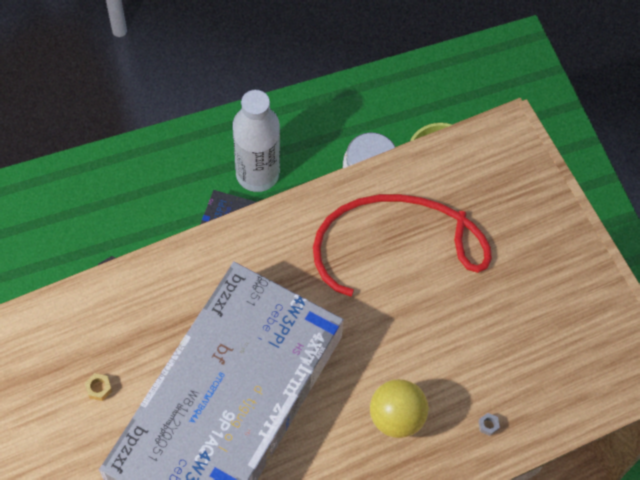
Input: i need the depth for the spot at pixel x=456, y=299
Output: approx. 37.2 inches
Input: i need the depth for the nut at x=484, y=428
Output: approx. 35.3 inches
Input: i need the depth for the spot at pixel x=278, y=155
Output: approx. 59.4 inches
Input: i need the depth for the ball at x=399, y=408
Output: approx. 34.2 inches
